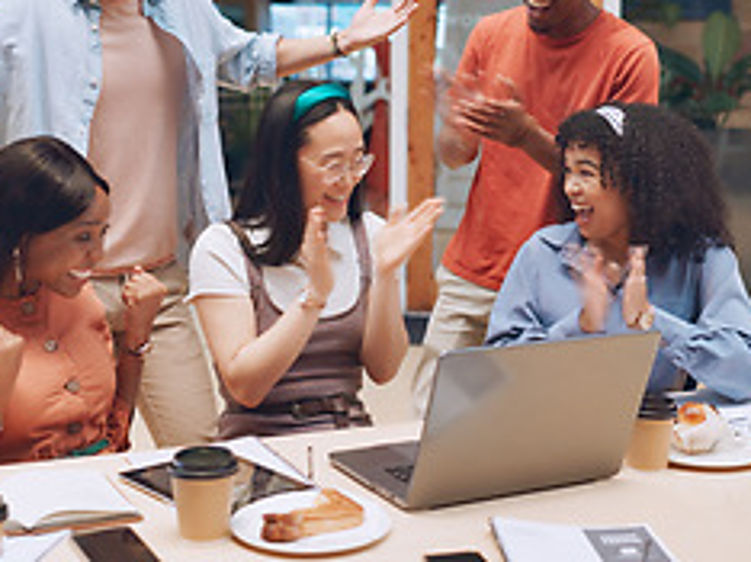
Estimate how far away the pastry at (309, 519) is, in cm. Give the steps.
Opposite edges: (260, 531), (363, 508)
Actual size ≈ 13.7 cm
Apparent size = √((363 - 260)² + (531 - 508)²) = 106 px
Focal length ≈ 1190 px
Depth = focal length · actual size / apparent size = 1190 · 13.7 / 106 = 153.8 cm
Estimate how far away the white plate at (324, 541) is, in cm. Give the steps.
Opposite edges: (230, 534), (392, 520)
Actual size ≈ 21.0 cm
Apparent size = √((392 - 230)² + (534 - 520)²) = 163 px
Depth = focal length · actual size / apparent size = 1190 · 21.0 / 163 = 153.3 cm
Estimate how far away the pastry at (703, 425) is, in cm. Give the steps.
Opposite edges: (672, 432), (733, 432)
Actual size ≈ 9.5 cm
Apparent size = 733 - 672 = 61 px
Depth = focal length · actual size / apparent size = 1190 · 9.5 / 61 = 185.3 cm
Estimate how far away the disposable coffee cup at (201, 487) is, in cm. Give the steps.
Opposite edges: (205, 445), (205, 541)
Actual size ≈ 12.3 cm
Apparent size = 541 - 445 = 96 px
Depth = focal length · actual size / apparent size = 1190 · 12.3 / 96 = 152.5 cm
